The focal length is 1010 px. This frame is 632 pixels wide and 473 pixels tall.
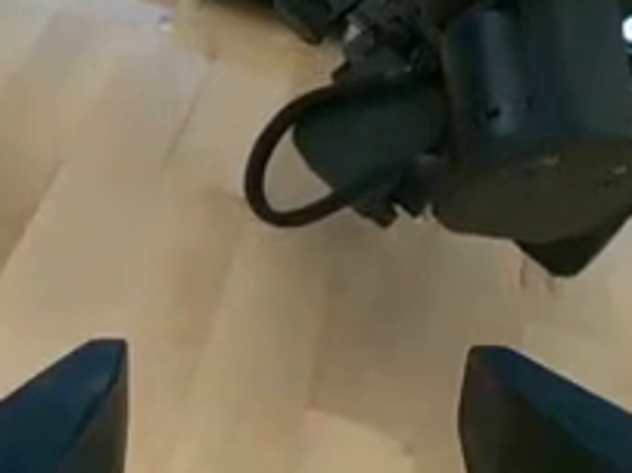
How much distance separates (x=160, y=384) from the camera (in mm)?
408

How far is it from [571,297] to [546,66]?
9.78 inches

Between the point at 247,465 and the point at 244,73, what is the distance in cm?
26.5

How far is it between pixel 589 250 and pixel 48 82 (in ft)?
0.938

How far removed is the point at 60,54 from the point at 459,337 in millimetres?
262

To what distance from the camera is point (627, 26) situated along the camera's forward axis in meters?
0.741

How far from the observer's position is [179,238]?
1.542ft

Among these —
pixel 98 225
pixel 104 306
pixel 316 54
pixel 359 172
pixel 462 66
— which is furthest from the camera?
pixel 316 54

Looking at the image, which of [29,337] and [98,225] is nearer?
[29,337]

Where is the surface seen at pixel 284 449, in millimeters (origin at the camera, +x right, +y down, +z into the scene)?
(-14, 85, 405)

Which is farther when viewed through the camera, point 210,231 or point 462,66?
point 210,231

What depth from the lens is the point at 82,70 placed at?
54.1 cm

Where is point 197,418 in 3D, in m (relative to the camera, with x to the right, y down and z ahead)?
(-0.048, 0.073, 0.401)

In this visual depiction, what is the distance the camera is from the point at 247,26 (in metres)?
0.622

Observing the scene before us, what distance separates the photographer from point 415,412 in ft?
1.445

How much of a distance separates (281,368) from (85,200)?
0.124m

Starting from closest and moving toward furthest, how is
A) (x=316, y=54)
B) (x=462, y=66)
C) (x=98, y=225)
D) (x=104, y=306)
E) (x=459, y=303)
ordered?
1. (x=462, y=66)
2. (x=104, y=306)
3. (x=98, y=225)
4. (x=459, y=303)
5. (x=316, y=54)

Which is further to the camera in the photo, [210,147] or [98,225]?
[210,147]

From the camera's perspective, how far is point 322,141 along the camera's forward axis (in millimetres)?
397

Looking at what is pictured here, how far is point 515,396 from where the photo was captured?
0.092 m

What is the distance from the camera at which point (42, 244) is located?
440 millimetres

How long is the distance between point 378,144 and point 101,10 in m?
0.268

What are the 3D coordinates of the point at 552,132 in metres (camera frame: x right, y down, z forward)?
(0.066, -0.030, 0.296)
